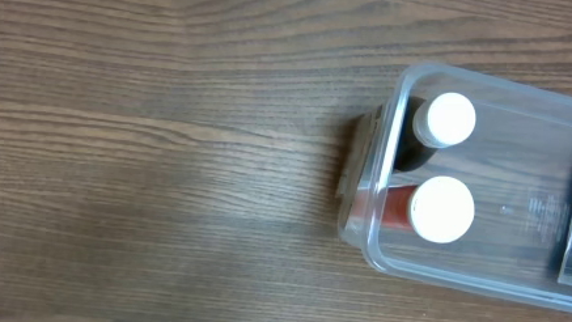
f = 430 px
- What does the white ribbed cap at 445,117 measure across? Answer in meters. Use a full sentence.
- The breadth of the white ribbed cap at 445,117 is about 0.034 m.
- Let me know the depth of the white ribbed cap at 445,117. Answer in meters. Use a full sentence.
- Seen from the camera, the white ribbed cap at 445,117 lies at a depth of 0.239 m.
